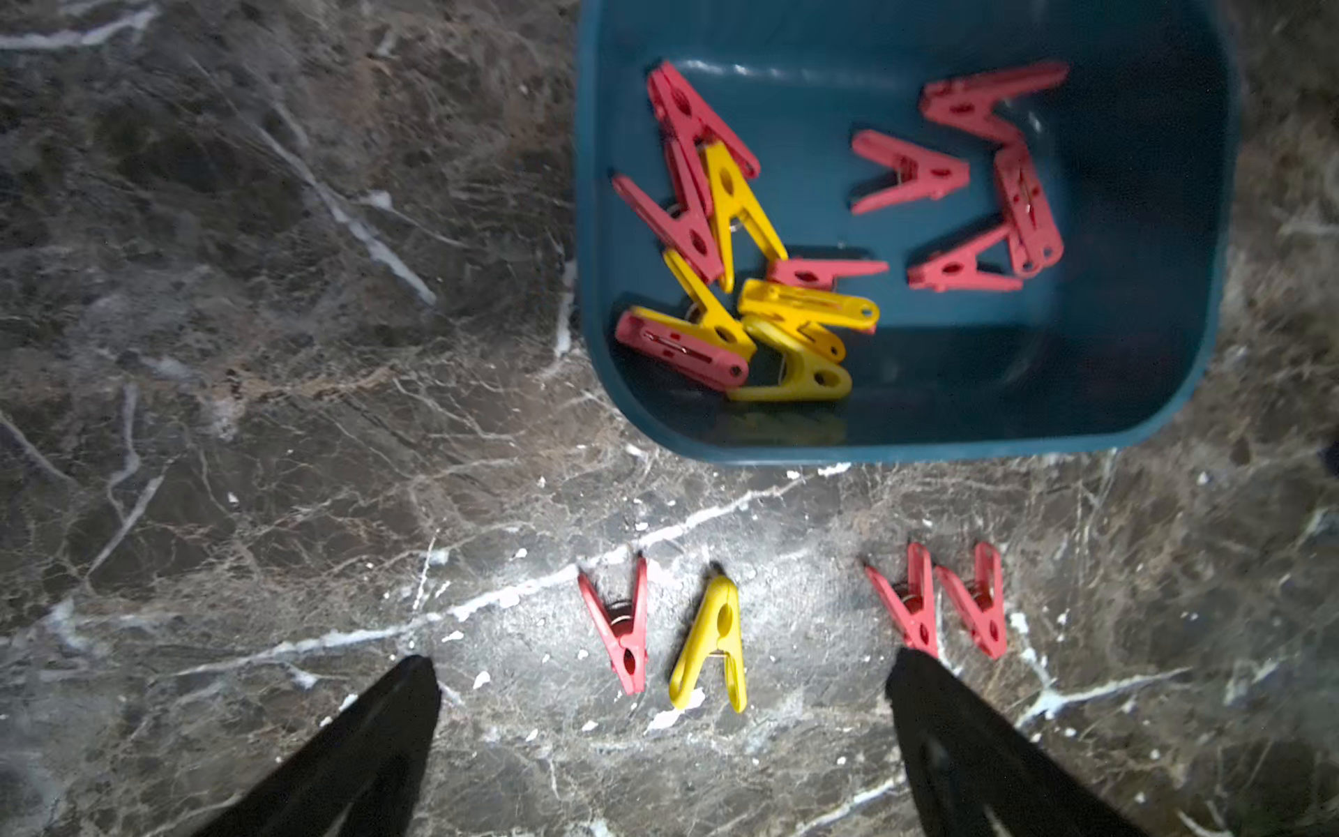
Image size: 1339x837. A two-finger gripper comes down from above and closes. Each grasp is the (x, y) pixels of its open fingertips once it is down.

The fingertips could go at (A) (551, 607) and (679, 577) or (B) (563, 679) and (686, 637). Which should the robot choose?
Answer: A

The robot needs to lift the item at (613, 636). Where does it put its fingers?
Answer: [[575, 638], [669, 608]]

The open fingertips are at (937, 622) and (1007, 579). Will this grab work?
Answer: Yes

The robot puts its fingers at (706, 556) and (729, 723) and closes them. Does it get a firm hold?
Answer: Yes

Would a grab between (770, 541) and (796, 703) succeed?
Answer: No

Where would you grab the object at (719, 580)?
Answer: [[662, 631], [762, 644]]

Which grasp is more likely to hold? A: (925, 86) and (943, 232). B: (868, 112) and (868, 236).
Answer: B

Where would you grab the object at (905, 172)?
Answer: [[895, 129], [902, 220]]

